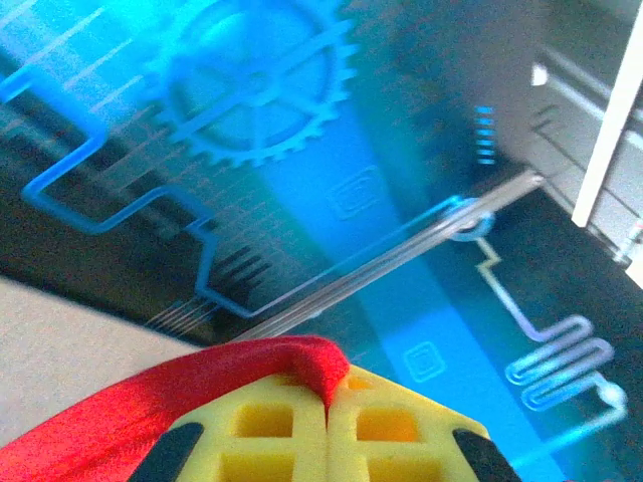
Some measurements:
**Of point [86, 274] and point [255, 317], which sits deeper in the scene? Tell me briefly.**
point [255, 317]

**If I'm looking through this camera, how far away is point [381, 428]? Tell me briefly.**
7.2cm or so.

**Give me the depth of point [560, 278]. Tell me briefly.**
It's roughly 83.7cm from the lens.

**Depth-wise, which is further back, point [521, 36] or point [392, 24]? Tell me briefly.**
Point [521, 36].

**Report the depth value at point [625, 360]. Tell me briefly.**
It's 72.2cm away.

